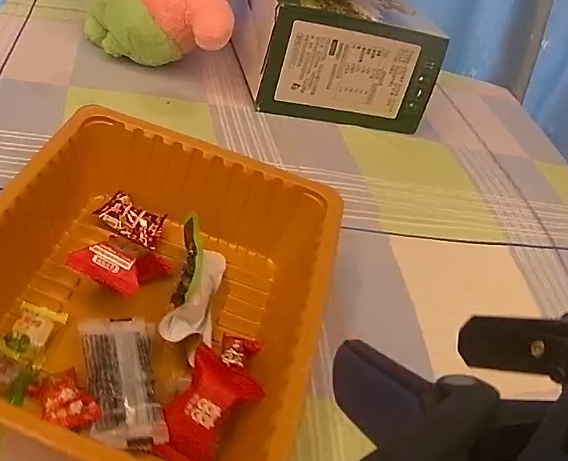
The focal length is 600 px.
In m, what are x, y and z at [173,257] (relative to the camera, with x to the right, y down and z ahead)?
(-0.082, 0.020, 0.441)

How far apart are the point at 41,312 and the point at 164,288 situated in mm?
91

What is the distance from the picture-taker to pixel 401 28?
24.11 inches

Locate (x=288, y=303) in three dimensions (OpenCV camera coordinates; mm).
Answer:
(4, 48, 397)

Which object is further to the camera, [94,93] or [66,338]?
[94,93]

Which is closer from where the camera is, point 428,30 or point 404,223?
point 404,223

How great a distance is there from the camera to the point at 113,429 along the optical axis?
0.30 meters

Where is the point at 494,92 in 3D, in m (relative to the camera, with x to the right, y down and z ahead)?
(0.352, -0.214, 0.914)

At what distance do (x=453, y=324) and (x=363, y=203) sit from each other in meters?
0.15

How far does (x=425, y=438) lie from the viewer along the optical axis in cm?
8.3

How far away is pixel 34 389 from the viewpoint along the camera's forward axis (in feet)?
1.03

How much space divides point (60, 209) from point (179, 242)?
3.80 inches

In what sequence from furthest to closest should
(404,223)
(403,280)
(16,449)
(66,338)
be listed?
(404,223)
(403,280)
(66,338)
(16,449)

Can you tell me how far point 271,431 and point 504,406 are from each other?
0.21 metres

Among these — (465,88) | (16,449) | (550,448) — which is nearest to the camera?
(550,448)

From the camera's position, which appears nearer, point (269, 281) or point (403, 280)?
point (269, 281)

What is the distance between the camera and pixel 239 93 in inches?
25.95

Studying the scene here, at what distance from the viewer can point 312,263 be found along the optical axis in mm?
398

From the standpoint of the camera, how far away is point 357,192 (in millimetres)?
579

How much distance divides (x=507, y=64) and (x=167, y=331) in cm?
81.7

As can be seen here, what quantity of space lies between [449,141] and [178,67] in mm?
345

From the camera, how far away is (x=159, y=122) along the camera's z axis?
570 mm

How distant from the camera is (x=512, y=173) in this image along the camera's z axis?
71.5 centimetres
